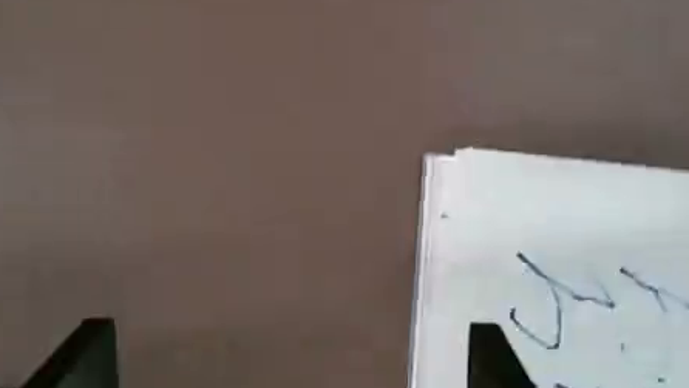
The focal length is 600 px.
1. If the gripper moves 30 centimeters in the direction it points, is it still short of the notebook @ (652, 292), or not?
No
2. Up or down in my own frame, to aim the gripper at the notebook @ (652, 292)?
Down
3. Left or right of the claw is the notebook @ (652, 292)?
Right
